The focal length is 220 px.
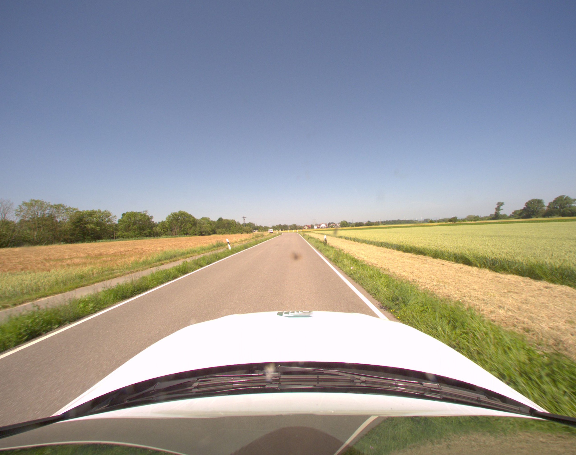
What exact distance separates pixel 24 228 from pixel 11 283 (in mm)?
89462

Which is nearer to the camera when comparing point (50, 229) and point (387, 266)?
point (387, 266)

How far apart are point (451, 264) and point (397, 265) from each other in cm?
262

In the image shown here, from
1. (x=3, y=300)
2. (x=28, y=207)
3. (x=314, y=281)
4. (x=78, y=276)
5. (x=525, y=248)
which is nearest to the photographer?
(x=314, y=281)

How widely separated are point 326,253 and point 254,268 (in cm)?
523

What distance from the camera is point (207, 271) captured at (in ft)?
29.7

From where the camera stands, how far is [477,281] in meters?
6.92

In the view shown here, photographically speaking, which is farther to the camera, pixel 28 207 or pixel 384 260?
pixel 28 207

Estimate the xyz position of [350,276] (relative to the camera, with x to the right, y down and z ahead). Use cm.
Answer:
(192, 150, 676)

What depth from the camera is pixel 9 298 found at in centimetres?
729

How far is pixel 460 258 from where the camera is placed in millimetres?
10606

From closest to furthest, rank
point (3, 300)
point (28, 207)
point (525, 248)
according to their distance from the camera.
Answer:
point (3, 300) → point (525, 248) → point (28, 207)

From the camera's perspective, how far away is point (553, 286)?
6.12 meters

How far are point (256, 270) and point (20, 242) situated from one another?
327ft

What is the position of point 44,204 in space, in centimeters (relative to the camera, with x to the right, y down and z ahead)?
(-7977, -749, 7364)

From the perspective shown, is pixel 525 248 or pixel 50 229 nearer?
pixel 525 248

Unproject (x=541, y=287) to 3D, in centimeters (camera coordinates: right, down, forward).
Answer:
(730, 171, 622)

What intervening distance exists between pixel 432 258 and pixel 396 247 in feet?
18.4

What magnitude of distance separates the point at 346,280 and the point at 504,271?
22.5ft

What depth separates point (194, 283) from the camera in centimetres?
685

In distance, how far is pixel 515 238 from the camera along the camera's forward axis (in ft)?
59.3

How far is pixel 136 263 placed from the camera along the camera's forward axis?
13457 millimetres

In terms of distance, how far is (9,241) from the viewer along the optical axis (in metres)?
67.4
